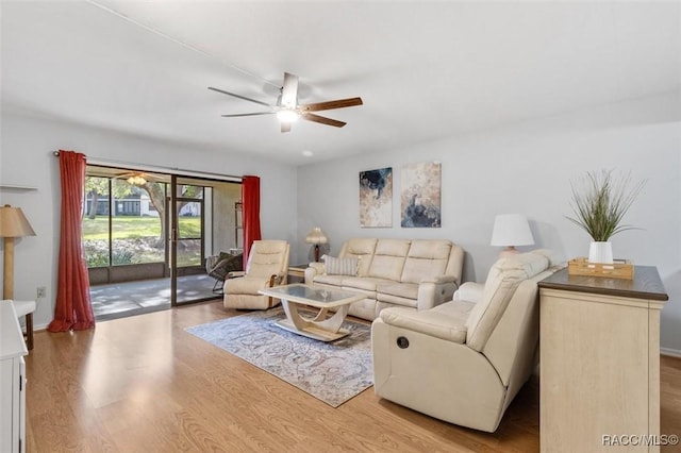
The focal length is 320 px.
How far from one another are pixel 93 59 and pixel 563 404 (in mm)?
3542

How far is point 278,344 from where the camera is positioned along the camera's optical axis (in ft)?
10.4

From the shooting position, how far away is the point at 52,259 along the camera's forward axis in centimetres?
366

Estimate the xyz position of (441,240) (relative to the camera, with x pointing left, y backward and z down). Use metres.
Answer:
(-1.32, -4.21, 0.19)

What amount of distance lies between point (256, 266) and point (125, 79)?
295 cm

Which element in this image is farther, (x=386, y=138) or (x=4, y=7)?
(x=386, y=138)

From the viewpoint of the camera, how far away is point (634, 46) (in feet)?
6.99

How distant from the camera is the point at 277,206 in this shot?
19.5ft

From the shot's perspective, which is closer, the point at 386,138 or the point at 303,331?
the point at 303,331

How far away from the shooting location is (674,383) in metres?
2.39

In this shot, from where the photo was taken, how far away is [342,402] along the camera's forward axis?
84.5 inches

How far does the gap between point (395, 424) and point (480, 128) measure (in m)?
3.41

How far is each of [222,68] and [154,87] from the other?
776mm

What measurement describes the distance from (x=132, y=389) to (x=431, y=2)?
315 centimetres

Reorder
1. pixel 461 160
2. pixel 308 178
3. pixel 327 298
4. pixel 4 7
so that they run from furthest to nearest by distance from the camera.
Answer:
pixel 308 178, pixel 461 160, pixel 327 298, pixel 4 7

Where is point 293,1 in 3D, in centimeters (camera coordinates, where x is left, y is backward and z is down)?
(25, -167, -118)

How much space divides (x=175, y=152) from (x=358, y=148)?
2.68m

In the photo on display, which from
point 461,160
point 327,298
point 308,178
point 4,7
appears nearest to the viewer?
point 4,7

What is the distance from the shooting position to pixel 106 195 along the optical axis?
6.70m

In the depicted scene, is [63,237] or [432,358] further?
[63,237]

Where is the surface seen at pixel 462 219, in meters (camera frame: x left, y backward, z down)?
(-1.58, -4.16, -0.09)

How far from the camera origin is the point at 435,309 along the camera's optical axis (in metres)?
2.70

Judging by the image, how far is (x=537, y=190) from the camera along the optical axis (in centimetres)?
356
